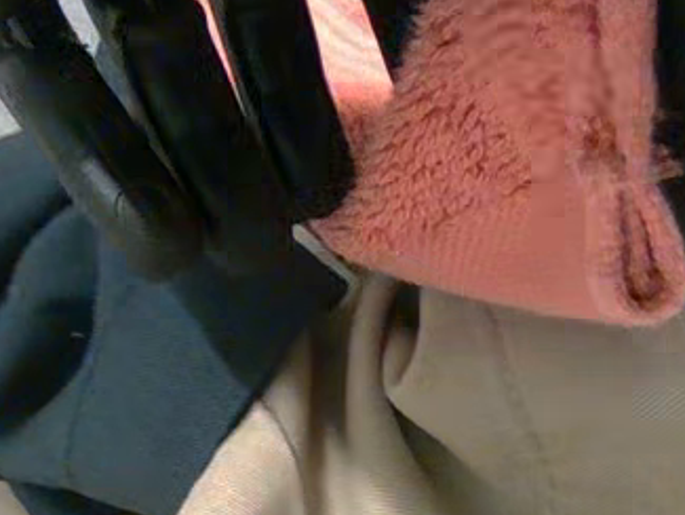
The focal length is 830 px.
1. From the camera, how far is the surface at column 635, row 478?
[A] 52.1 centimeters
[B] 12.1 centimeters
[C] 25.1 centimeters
B
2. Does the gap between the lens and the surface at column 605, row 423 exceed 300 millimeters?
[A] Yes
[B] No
B
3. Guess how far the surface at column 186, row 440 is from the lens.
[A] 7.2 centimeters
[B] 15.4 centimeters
B
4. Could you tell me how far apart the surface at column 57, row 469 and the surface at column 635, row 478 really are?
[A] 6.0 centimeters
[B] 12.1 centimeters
B
